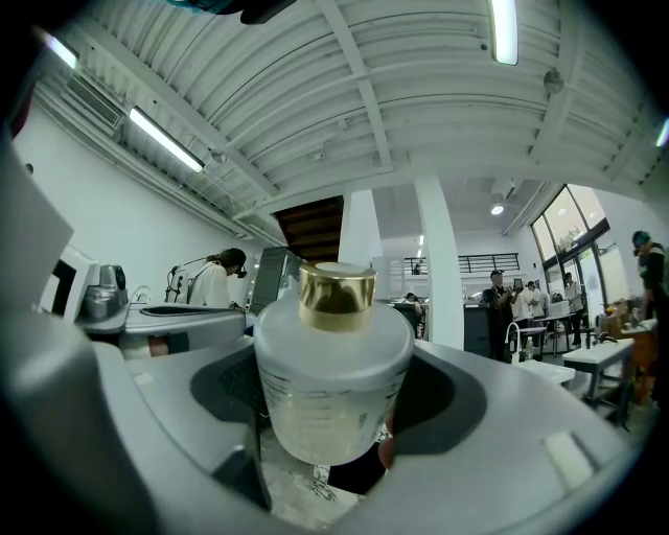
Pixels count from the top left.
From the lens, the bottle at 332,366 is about 0.05 m away.
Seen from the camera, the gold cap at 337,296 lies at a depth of 0.06 m.
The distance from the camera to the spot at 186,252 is 2.31 m.
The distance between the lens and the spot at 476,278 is 4.78 m.
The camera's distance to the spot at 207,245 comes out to 2.70 m.
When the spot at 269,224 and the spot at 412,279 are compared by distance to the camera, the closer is the spot at 269,224.
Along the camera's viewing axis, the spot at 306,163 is 1.81 m out.
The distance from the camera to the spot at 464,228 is 5.39 m.
